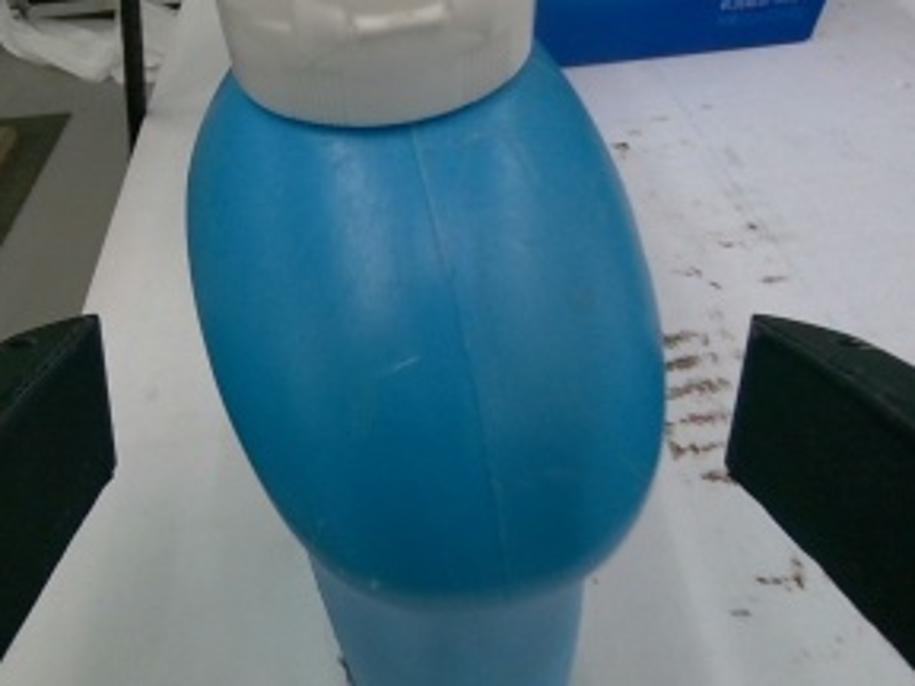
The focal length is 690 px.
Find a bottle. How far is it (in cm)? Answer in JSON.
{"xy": [424, 354], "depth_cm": 6.1}
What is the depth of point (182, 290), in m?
0.307
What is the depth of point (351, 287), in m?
0.062
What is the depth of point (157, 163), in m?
0.378
